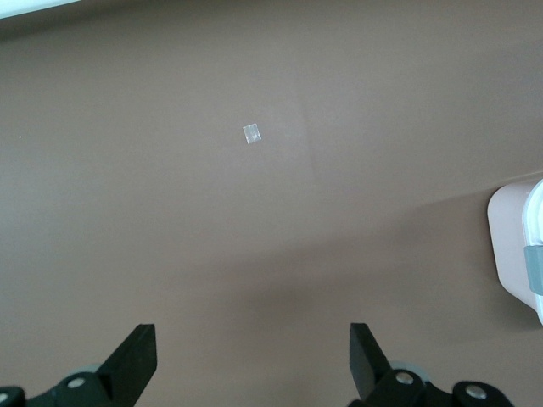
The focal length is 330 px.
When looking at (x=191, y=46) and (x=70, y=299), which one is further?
(x=70, y=299)

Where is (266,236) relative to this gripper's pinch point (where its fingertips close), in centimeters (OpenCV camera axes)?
(-0.3, -0.9, 42.5)

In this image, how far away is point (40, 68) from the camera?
575 millimetres

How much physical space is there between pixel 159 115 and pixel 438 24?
492mm

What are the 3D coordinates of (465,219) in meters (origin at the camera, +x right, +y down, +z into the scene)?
(0.331, 0.021, 0.566)

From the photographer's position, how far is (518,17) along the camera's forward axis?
0.526 m

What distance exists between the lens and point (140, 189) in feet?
1.939

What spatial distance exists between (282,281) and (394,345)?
23.8 centimetres

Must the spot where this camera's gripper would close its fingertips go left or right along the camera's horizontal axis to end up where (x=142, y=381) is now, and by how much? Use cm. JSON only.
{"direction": "left", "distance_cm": 4.4}

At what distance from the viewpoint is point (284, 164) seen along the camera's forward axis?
22.57 inches

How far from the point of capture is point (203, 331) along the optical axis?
61.6cm

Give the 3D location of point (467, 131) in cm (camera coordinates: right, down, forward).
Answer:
(32.8, -12.8, 55.4)

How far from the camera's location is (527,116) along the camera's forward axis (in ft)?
1.797

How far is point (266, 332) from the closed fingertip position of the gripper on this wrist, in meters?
0.480

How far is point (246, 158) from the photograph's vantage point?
1.889 ft

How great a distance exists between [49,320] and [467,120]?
84.2 centimetres

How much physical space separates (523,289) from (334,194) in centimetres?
31.2

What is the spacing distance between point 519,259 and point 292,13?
52.2cm

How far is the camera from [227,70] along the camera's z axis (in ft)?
1.842

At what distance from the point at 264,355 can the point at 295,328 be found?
0.081 metres

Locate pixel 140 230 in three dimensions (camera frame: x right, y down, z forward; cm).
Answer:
(-24.4, 4.2, 59.9)

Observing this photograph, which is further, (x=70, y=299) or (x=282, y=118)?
(x=70, y=299)

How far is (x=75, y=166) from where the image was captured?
59.0 cm

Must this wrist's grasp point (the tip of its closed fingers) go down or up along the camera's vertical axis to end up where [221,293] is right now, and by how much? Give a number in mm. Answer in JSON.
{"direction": "down", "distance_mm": 97}
